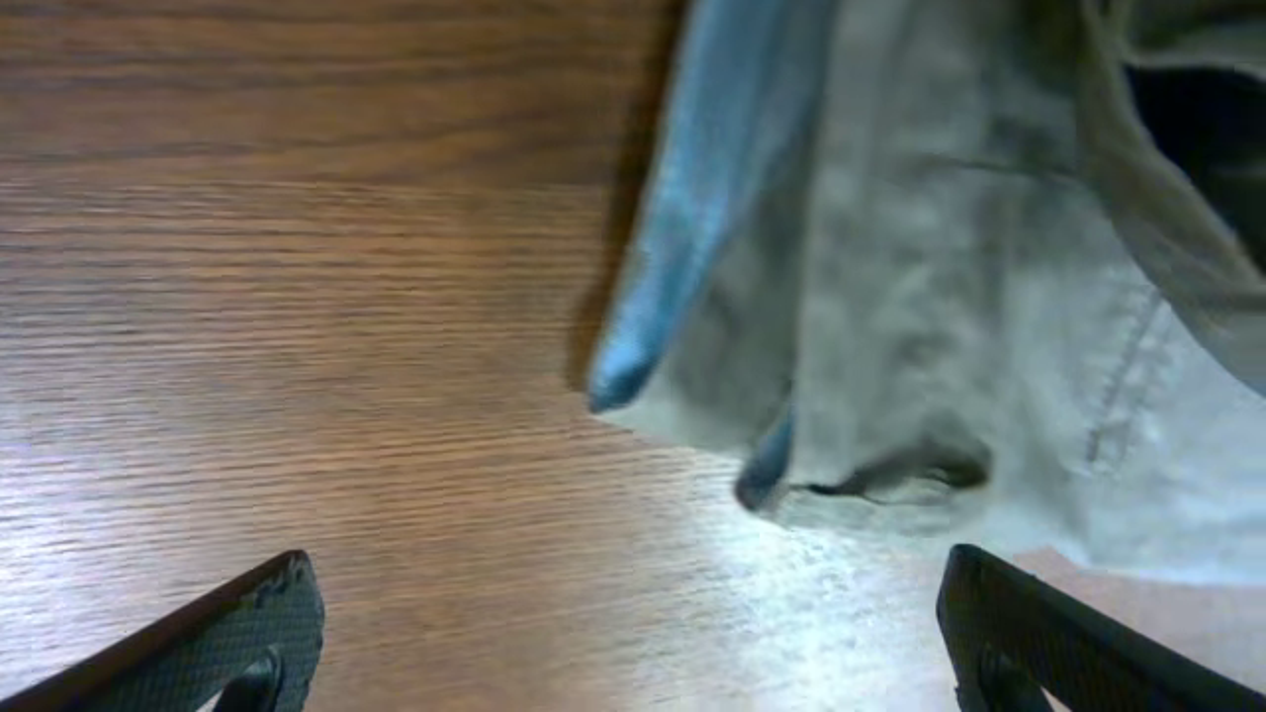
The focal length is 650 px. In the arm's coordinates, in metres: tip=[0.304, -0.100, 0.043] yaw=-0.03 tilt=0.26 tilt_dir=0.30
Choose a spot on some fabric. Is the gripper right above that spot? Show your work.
Fabric: at (891, 214)
Spot straight below the gripper: (570, 417)
Gap right in the picture ≈ 0.071 m
Gap up in the picture ≈ 0.045 m
Picture right, in the arm's axes = (cos(yaw), sin(yaw)) = (cos(-0.03), sin(-0.03)) = (1.000, -0.030)
Picture up, in the arm's axes = (-sin(yaw), cos(yaw)) = (0.030, 1.000)
Move = gap right × picture right + gap up × picture up = 0.071 × (1.000, -0.030) + 0.045 × (0.030, 1.000) = (0.072, 0.043) m
Goal = tip + move = (0.304, -0.100) + (0.072, 0.043) = (0.376, -0.057) m
Length of the move = √(0.072² + 0.043²) = 0.084 m
Lined up (within 0.02 m)? 0.084 ≥ 0.02, so no
